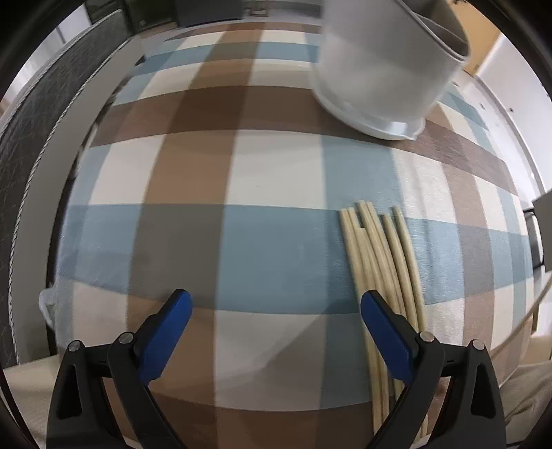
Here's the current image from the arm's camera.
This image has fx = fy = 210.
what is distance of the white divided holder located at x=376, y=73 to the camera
9.2cm
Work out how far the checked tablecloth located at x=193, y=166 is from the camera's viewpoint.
13.5cm
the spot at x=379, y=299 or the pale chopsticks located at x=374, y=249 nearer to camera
The spot at x=379, y=299
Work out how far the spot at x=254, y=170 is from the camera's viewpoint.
13.6cm
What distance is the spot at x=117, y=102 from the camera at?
16.0cm
